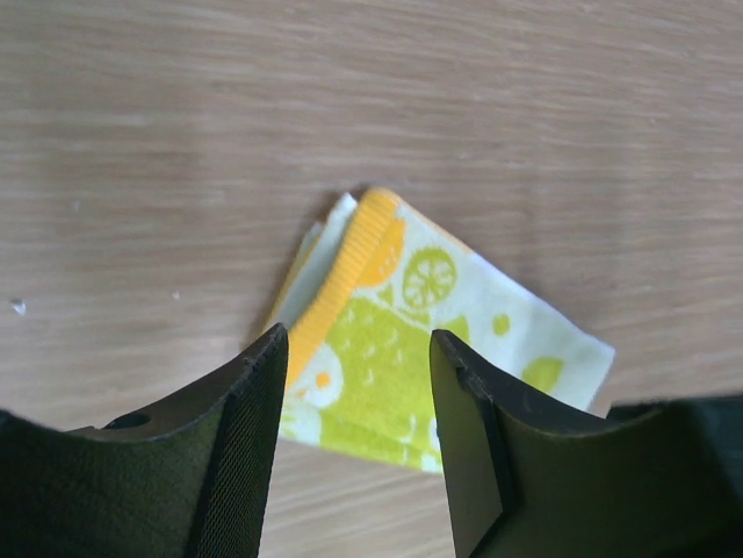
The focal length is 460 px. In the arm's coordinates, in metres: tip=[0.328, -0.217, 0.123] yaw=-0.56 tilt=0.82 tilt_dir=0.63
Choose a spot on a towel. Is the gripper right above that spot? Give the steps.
Towel: at (377, 278)
Spot straight below the gripper: (293, 293)
Error right in the image ≈ 0.045 m
Error up in the image ≈ 0.008 m
Image right, in the arm's axes = (cos(yaw), sin(yaw)) = (cos(-0.56), sin(-0.56)) = (0.847, -0.531)
Image up, in the arm's axes = (-sin(yaw), cos(yaw)) = (0.531, 0.847)
Move = error right × image right + error up × image up = 0.045 × (0.847, -0.531) + 0.008 × (0.531, 0.847) = (0.042, -0.017) m
New position = tip + move = (0.328, -0.217) + (0.042, -0.017) = (0.370, -0.234) m
Length of the move = √(0.042² + (-0.017)²) = 0.045 m
Lined up (within 0.02 m)? 0.045 ≥ 0.02, so no
